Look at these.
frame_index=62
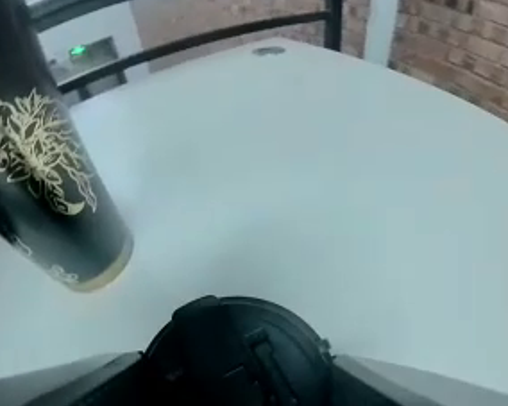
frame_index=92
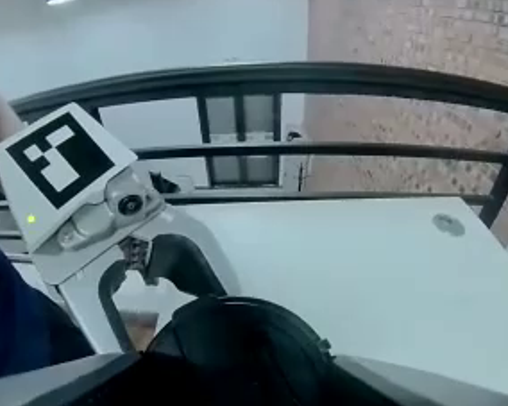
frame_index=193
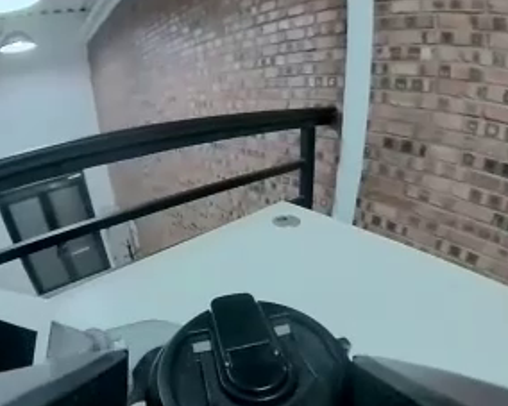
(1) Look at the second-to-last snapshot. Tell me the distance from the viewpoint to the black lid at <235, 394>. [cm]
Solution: 9.1 centimeters.
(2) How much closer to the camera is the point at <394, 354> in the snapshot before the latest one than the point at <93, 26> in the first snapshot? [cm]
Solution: 265.6 centimeters.
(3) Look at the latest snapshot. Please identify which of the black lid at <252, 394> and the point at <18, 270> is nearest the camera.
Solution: The black lid at <252, 394>.
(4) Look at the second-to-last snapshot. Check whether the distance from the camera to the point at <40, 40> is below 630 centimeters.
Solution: Yep.
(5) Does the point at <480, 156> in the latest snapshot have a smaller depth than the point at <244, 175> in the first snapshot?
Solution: Nope.
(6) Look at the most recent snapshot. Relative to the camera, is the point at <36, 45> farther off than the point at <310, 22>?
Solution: Yep.
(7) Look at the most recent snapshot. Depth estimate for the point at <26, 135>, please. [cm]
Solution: 296.2 centimeters.
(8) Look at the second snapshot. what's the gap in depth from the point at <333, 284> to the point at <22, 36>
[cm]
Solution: 256.3 centimeters.
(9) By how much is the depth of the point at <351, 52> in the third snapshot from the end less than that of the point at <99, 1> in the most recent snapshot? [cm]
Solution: 129.3 centimeters.
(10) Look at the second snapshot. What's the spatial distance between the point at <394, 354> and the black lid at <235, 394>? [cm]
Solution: 27.2 centimeters.
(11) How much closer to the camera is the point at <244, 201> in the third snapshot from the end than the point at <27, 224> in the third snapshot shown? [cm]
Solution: 238.8 centimeters.
